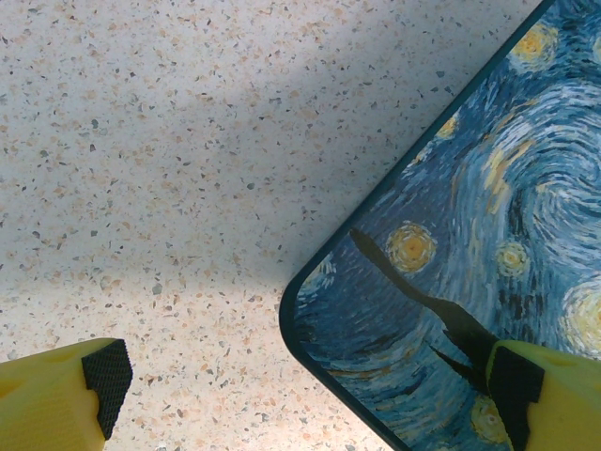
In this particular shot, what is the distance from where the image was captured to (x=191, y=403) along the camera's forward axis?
158 millimetres

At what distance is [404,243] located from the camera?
3.71 inches

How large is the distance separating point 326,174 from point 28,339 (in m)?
0.152

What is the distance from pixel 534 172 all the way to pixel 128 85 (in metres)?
0.174

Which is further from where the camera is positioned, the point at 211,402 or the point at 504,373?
the point at 211,402

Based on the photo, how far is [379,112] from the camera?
17.8 cm

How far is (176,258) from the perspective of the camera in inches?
6.52

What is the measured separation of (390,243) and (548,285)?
0.142ft

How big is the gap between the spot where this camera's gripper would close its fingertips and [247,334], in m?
0.075

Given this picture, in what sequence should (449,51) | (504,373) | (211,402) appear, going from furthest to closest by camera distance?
(449,51)
(211,402)
(504,373)

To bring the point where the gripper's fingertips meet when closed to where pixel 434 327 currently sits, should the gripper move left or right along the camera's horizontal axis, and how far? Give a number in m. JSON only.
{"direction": "right", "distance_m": 0.033}

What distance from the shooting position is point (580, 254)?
0.314ft

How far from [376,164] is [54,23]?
0.171m

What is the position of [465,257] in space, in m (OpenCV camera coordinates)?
(0.043, 0.009, 0.094)

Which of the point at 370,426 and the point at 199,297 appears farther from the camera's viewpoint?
the point at 199,297

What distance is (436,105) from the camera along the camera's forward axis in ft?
0.590

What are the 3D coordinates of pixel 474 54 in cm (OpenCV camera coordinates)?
(8.9, -8.6, 18.4)

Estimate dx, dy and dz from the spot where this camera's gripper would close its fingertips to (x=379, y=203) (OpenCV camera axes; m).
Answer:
(0.019, -0.040, 0.002)

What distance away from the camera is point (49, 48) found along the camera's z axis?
0.576ft

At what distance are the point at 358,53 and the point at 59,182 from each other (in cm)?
15.6

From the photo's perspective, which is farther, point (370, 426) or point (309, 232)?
point (309, 232)

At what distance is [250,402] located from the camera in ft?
0.522

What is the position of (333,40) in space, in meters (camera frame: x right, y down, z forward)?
(0.017, -0.092, 0.182)

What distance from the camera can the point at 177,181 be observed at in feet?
0.558

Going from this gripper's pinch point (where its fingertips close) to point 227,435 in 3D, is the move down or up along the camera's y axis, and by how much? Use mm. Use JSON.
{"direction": "down", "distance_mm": 57}

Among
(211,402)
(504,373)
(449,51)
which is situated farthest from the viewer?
(449,51)

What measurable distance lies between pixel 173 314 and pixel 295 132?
0.330 ft
